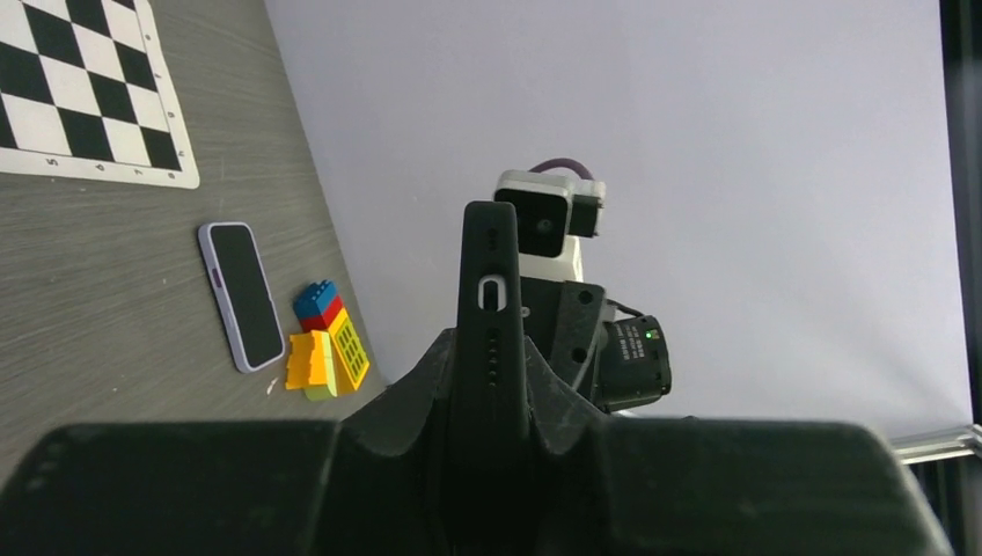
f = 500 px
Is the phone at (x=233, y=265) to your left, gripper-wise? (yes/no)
yes
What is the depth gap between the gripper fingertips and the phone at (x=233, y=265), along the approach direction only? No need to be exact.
Still 25 centimetres.
